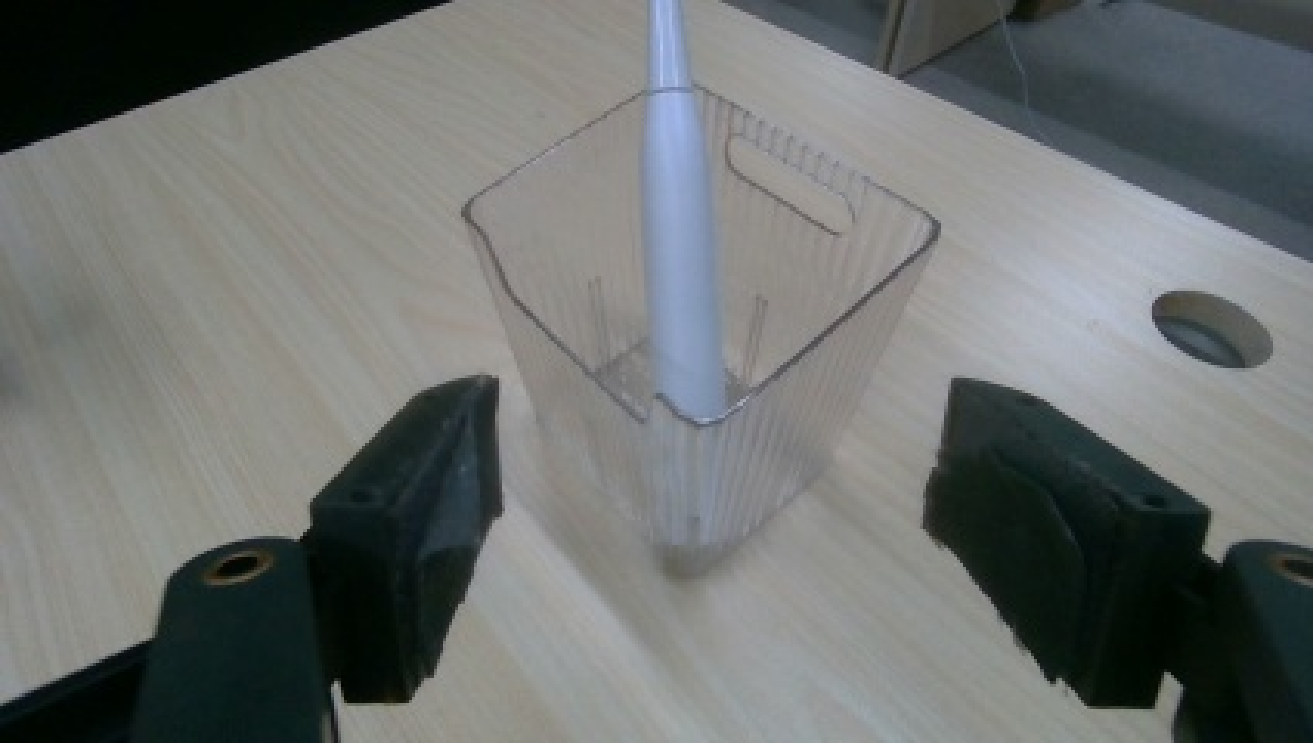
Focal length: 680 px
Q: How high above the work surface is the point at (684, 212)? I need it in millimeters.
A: 100 mm.
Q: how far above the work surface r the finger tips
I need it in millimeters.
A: 140 mm.
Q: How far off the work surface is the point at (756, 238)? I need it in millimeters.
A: 76 mm.
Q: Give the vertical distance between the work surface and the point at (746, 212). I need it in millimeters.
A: 84 mm.
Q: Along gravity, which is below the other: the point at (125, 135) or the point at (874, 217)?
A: The point at (125, 135).
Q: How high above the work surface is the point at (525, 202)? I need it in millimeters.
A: 97 mm.
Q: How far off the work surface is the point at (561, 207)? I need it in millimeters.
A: 89 mm.
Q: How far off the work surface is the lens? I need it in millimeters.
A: 232 mm.
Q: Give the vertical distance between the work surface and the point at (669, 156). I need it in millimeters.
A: 111 mm.
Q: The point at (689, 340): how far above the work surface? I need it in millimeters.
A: 72 mm.
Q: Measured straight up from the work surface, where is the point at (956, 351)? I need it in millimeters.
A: 0 mm.
